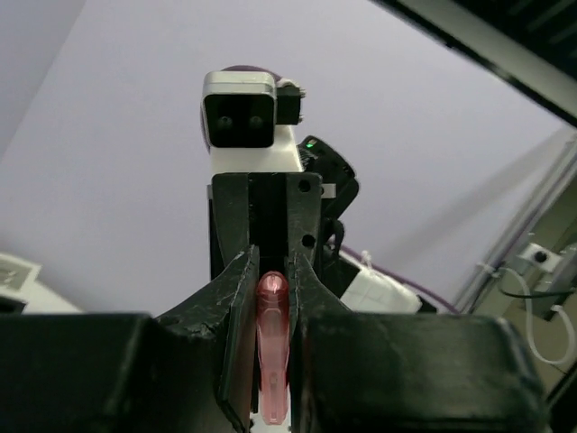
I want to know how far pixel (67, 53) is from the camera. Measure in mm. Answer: 745mm
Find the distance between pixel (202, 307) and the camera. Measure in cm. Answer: 8.6cm
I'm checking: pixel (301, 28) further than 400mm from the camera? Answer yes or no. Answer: yes
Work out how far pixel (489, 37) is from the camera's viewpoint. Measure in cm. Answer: 224.4cm
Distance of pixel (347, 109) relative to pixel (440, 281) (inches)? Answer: 15.8in
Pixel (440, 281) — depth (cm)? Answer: 73.1cm
